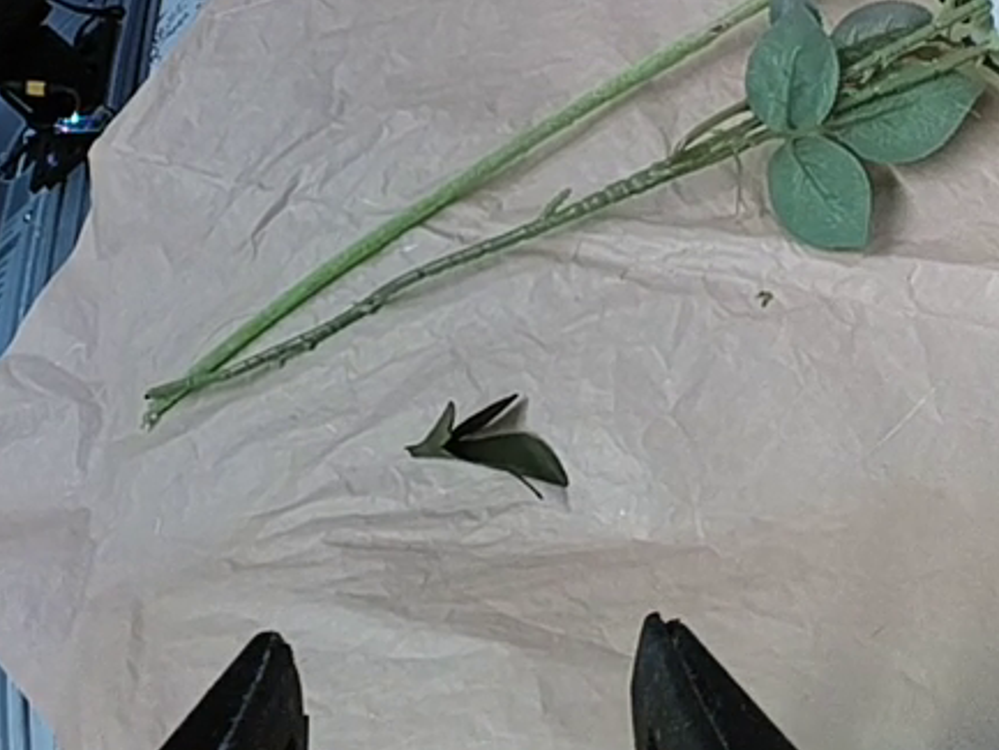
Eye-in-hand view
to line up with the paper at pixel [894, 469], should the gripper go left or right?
right
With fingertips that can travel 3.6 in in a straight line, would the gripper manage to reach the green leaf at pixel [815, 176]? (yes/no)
no
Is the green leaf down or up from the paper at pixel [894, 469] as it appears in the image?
up
